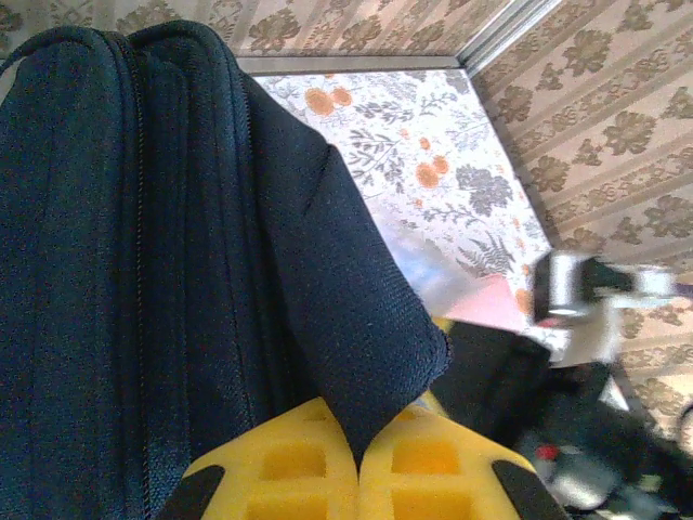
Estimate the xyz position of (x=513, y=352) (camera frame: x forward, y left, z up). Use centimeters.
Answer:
(21.3, -8.3, -4.7)

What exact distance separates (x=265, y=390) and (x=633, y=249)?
75.4cm

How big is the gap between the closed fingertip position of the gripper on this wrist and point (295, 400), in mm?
15

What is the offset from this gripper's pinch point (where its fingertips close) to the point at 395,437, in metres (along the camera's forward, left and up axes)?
(-0.022, -0.006, 0.004)

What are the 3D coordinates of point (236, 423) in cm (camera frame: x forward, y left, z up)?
(9.2, 2.5, -3.6)

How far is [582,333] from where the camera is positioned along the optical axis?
22.5 cm

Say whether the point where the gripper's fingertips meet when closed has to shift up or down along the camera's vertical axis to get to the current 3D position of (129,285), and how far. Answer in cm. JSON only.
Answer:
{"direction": "up", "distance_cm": 2.9}

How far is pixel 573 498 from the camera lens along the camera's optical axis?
19.3cm

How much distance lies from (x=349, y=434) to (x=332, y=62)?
1.962ft

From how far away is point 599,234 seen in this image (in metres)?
0.709

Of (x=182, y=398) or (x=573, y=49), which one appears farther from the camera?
(x=573, y=49)

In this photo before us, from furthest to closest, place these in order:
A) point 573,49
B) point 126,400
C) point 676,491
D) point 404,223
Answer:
point 573,49, point 404,223, point 676,491, point 126,400

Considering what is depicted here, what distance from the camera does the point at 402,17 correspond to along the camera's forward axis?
0.590 m

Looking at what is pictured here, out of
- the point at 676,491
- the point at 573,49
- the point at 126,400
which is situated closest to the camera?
the point at 126,400

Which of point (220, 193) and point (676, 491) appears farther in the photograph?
point (676, 491)

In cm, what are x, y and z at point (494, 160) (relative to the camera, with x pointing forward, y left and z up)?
(70.4, -24.1, 16.7)

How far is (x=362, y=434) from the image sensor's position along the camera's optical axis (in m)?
0.071

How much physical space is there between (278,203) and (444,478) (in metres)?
0.065

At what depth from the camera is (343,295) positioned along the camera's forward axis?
0.083 meters

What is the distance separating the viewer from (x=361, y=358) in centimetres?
7.8

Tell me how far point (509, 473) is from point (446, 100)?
70.2 centimetres

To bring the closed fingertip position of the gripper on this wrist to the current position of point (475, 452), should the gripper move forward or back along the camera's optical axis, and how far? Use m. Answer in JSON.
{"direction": "back", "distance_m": 0.027}

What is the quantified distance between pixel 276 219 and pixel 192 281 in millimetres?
25

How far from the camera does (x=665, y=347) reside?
67.9 centimetres

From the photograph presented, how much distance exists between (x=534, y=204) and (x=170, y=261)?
0.765 metres

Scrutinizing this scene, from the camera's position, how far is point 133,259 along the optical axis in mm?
99

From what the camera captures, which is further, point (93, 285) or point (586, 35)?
point (586, 35)
